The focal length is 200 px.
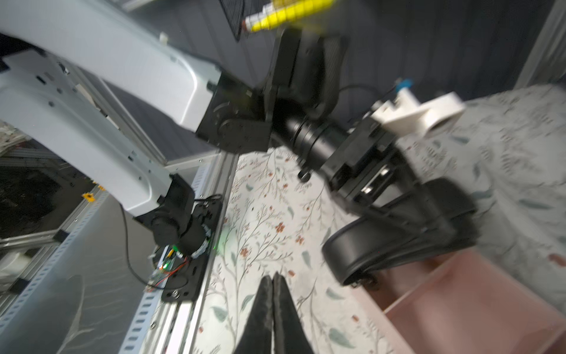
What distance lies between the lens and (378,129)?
0.179 m

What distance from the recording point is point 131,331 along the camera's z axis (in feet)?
1.081

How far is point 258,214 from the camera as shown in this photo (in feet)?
1.388

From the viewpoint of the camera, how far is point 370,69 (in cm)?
45.3

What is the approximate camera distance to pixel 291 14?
0.314m

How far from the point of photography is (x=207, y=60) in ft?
0.681

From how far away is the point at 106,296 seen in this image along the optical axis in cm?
38.9

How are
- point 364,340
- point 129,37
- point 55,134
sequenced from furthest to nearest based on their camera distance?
point 364,340, point 55,134, point 129,37

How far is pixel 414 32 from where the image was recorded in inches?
16.05

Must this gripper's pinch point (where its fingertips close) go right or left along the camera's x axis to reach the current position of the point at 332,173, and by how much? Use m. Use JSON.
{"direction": "right", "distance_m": 0.052}

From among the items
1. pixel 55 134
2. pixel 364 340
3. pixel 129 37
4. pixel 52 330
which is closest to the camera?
pixel 129 37

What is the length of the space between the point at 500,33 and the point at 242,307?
0.691m

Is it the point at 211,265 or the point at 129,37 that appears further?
the point at 211,265

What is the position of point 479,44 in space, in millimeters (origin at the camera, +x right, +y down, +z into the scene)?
(431, -250, 415)

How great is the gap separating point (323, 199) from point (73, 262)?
0.615 m

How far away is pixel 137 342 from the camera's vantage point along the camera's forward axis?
0.315 m

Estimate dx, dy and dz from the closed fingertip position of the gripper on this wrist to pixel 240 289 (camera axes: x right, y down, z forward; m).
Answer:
(-0.056, 0.127, 0.232)

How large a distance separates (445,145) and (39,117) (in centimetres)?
62.1

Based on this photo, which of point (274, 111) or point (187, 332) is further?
point (187, 332)

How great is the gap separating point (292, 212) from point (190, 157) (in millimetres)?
396

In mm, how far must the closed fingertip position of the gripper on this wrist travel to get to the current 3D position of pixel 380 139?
147

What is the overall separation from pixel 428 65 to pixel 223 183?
1.793 ft

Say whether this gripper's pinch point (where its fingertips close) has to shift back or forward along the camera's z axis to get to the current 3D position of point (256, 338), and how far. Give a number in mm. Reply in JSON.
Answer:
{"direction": "back", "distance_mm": 35}

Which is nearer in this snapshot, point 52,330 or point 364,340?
point 364,340

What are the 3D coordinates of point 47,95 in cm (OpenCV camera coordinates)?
(-22.7, -7.2, 19.7)

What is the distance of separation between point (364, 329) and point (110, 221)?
0.652 m

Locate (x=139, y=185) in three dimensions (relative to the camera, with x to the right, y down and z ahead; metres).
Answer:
(-0.184, 0.016, 0.271)
